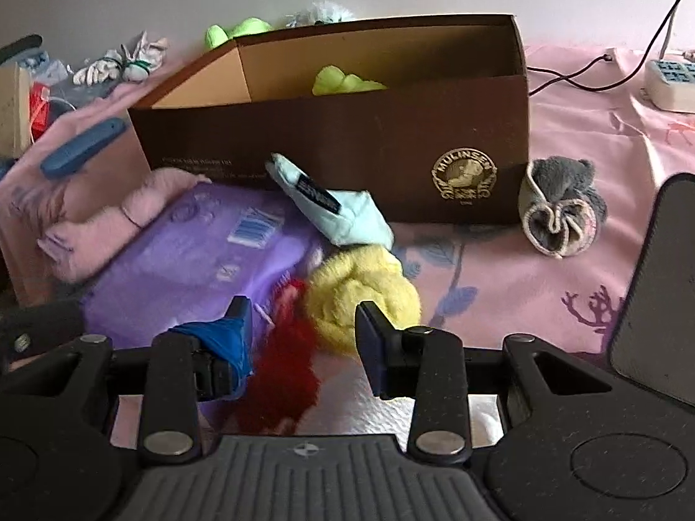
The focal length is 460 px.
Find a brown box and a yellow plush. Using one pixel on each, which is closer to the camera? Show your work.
Brown box: pixel (437, 145), depth ≈ 28.9 cm
Yellow plush: pixel (354, 276), depth ≈ 24.5 cm
Compare the depths: 24.5 < 28.9
Closer to the camera: yellow plush
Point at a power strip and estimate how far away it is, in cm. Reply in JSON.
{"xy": [679, 86], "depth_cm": 37.1}
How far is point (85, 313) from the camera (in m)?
0.228
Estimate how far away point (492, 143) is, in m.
0.278
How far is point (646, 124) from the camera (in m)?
0.366
